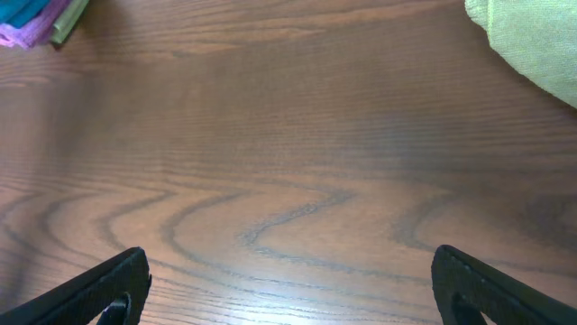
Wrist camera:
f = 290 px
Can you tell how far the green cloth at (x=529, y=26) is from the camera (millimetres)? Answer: About 228 millimetres
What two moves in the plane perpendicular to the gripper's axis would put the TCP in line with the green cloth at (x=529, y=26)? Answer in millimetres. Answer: 191 millimetres right, 73 millimetres up
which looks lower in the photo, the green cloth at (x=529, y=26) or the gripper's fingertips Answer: The gripper's fingertips
